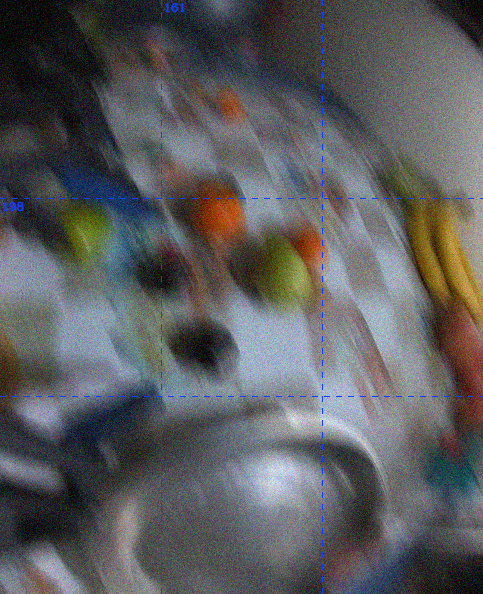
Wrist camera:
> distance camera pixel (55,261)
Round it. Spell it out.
fourteen centimetres
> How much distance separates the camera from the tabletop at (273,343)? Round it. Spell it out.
eighteen centimetres
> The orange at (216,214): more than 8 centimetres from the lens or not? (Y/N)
Y
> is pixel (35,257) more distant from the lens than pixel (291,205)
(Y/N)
N
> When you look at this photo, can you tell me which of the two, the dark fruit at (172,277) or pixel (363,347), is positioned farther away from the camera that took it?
pixel (363,347)
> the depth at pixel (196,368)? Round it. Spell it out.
fifteen centimetres
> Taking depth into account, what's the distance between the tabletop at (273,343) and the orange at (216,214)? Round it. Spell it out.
ten centimetres
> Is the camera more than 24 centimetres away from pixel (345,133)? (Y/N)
Y
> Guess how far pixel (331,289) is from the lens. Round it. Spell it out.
twenty-one centimetres
